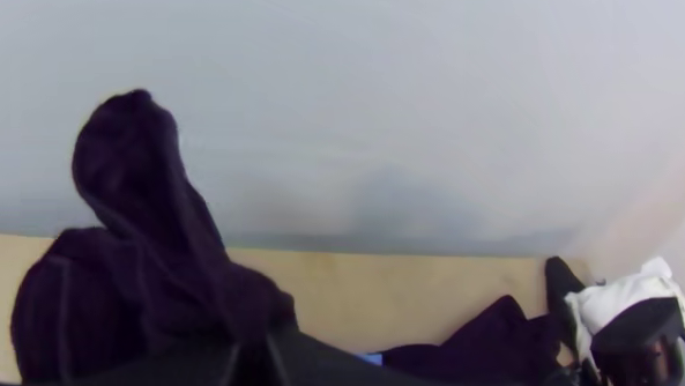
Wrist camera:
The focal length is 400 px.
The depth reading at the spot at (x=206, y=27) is 10.6 inches.
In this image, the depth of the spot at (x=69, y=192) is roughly 12.4 inches.
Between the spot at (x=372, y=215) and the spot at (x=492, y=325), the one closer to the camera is the spot at (x=492, y=325).
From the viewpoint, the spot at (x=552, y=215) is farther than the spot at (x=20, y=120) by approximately 17.7 inches.
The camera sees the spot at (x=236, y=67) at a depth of 11.9 inches.
